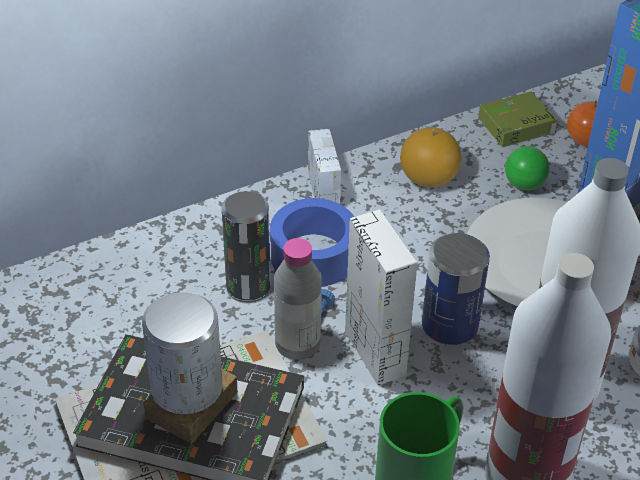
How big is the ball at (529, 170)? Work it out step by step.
True size ~ 5.5 cm
Opposite edges: (512, 152), (542, 183)
Size in the image = sqrt((542 - 512)**2 + (183 - 152)**2) = 43 px
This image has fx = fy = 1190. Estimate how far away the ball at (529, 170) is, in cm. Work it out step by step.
Distance from the camera = focal length * true size / size in the image = 1190 * 5.5 / 43 = 152.2 cm
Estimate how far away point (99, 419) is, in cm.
123.7
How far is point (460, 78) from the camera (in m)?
2.04
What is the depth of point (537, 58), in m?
2.11
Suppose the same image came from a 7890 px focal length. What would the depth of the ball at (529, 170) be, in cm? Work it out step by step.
Distance from the camera = focal length * true size / size in the image = 7890 * 5.5 / 43 = 1009.2 cm
